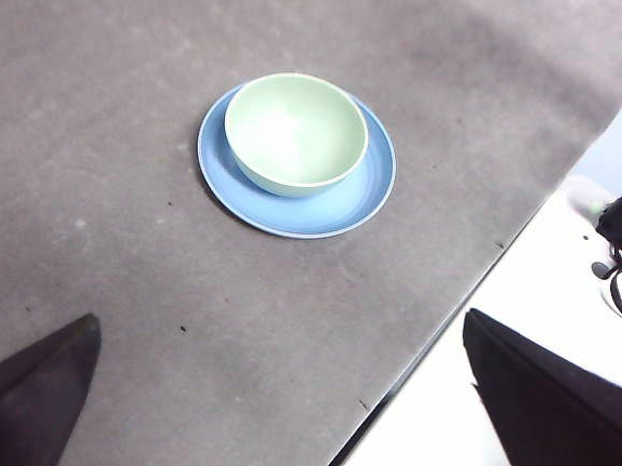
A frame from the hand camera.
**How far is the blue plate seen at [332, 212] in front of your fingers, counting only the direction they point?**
13.4 in

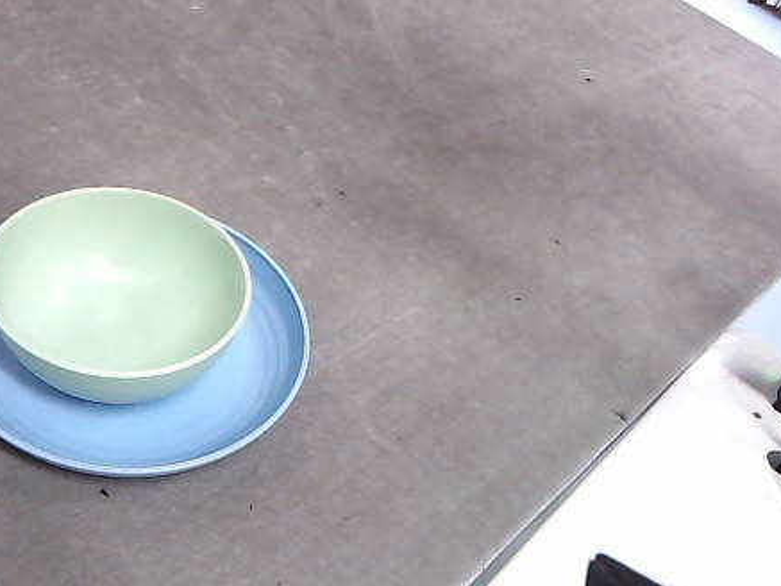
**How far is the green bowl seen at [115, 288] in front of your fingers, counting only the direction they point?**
14.6 in

